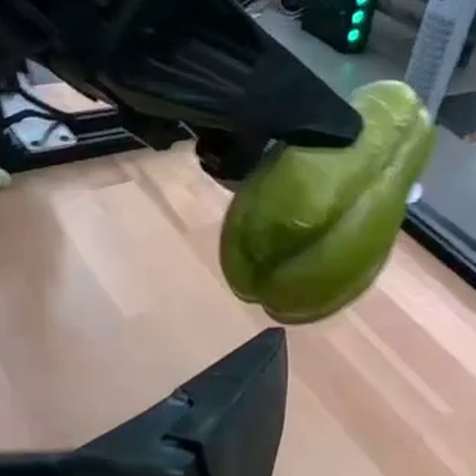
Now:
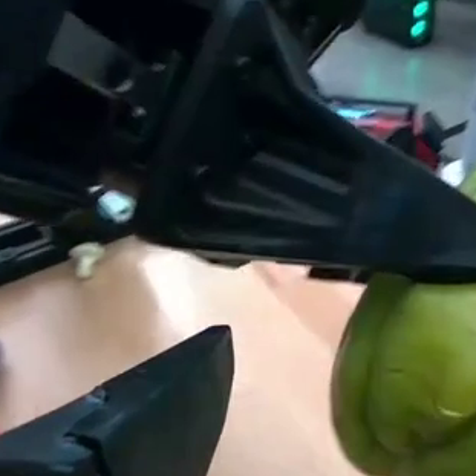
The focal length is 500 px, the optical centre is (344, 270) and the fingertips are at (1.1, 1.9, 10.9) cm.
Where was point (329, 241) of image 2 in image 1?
[232, 103]
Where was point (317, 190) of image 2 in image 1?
[231, 69]
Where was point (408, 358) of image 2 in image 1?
[277, 190]
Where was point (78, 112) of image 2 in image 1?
out of view
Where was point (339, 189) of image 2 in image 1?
[246, 70]
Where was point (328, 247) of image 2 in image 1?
[230, 107]
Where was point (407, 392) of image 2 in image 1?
[274, 212]
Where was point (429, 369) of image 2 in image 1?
[290, 196]
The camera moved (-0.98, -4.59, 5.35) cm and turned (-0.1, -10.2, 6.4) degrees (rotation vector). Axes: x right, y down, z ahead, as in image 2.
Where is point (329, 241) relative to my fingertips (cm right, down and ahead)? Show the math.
In image 1: (232, 103)
Lens distortion: small
Without the rotation = (232, 103) rotated by (0.1, 10.2, -6.4) degrees = (305, 115)
Disparity in y = 115 - 241 = -126 px
Pixels from centre = 115 - 270 = -155 px
Depth = (focal length * move down - pixels from centre * move ahead) / disparity = (500 * (-4.59) - (-155) * 5.35) / (-126) = (-2295 - (-829.25)) / (-126) = -1465.75 / (-126) = 11.6 cm
Right of the camera = (x - centre x) * depth / focal length = (329 - 344) * 11.6 / 500 = -0.3 cm
Down from the camera = (y - centre y) * depth / focal length = (241 - 270) * 11.6 / 500 = -0.7 cm
Offset = (right, down, depth) - fingertips = (-0.3, -0.7, 11.6) - (1.1, 1.9, 10.9) = (-1.4, -2.6, 0.7) cm
Is that point where the fingertips would close? no
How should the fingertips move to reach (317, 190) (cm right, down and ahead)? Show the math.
In image 1: (231, 69)
Lens distortion: small
Without the rotation = (231, 69) rotated by (0.1, 10.2, -6.4) degrees = (301, 82)
Disparity in y = 82 - 190 = -108 px
Pixels from centre = 82 - 270 = -188 px
Depth = (focal length * move down - pixels from centre * move ahead) / disparity = (500 * (-4.59) - (-188) * 5.35) / (-108) = (-2295 - (-1005.8)) / (-108) = -1289.2 / (-108) = 11.9 cm
Right of the camera = (x - centre x) * depth / focal length = (317 - 344) * 11.9 / 500 = -0.6 cm
Down from the camera = (y - centre y) * depth / focal length = (190 - 270) * 11.9 / 500 = -1.9 cm
Offset = (right, down, depth) - fingertips = (-0.6, -1.9, 11.9) - (1.1, 1.9, 10.9) = (-1.7, -3.8, 1.0) cm
Is that point where the fingertips would close? no
